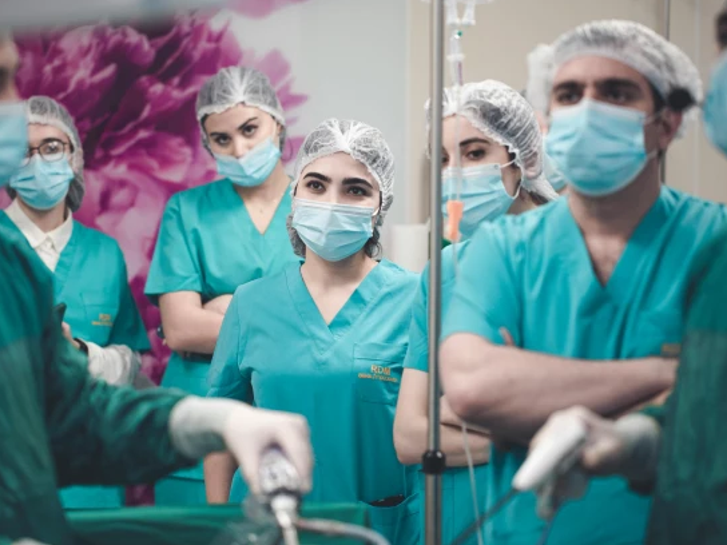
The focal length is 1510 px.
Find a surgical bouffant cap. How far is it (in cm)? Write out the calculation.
Pixel: (622, 51)
Opposite edges: (531, 52), (698, 70)
Size in the image = sqrt((698 - 531)**2 + (70 - 52)**2) = 168 px
Real size ~ 22.1 cm
Distance from the camera = focal length * real size / size in the image = 1510 * 22.1 / 168 = 198.6 cm
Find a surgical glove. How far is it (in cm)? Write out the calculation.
Pixel: (241, 434)
Opposite edges: (169, 418), (312, 452)
Size in the image = sqrt((312 - 169)**2 + (452 - 418)**2) = 147 px
Real size ~ 18.7 cm
Distance from the camera = focal length * real size / size in the image = 1510 * 18.7 / 147 = 192.1 cm
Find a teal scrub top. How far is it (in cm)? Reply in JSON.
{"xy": [577, 326], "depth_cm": 202.1}
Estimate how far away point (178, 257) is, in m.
3.018
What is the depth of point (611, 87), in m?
1.989
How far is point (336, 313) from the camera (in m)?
2.623
